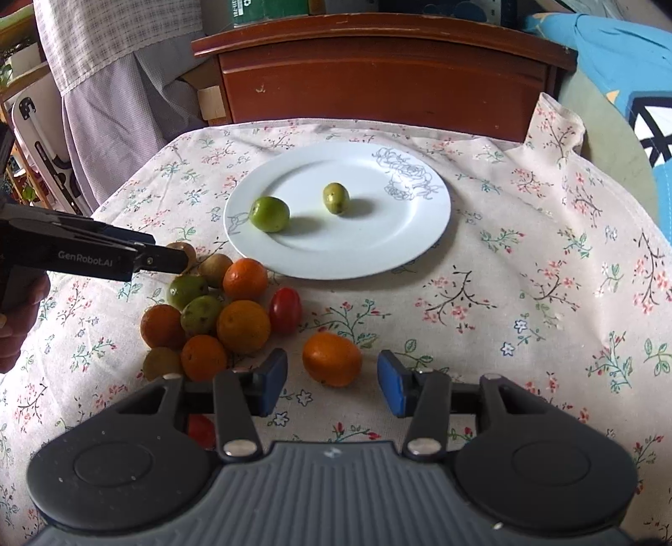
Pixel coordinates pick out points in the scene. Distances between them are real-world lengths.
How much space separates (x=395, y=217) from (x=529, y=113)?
0.24m

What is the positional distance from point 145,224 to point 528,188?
42.9 centimetres

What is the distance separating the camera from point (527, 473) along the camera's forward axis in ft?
0.14

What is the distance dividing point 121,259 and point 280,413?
0.422 ft

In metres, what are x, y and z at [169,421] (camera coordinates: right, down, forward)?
(-0.038, 0.032, 0.061)

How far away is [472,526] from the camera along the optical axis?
3.5 cm

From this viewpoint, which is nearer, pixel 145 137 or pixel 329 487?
pixel 329 487

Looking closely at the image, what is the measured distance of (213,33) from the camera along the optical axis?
1.938 feet

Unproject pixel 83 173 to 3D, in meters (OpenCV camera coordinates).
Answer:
(-0.608, -0.269, 0.550)

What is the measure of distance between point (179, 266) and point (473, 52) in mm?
370

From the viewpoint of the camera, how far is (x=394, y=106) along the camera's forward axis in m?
0.34

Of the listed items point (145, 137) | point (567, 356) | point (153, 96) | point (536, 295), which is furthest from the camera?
point (145, 137)

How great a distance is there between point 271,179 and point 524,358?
0.912ft

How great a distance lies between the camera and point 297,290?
0.22 meters

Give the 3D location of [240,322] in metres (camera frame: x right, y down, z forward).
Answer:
(-0.054, 0.023, 0.177)

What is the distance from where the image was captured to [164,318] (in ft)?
0.60

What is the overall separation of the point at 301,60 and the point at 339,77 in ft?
0.18

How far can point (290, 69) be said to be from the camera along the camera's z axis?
1.089ft

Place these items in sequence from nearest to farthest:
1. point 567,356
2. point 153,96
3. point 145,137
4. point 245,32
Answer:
point 567,356
point 245,32
point 153,96
point 145,137

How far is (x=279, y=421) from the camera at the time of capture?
0.16 metres

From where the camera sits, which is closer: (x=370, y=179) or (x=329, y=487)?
(x=329, y=487)

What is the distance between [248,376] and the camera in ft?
0.32
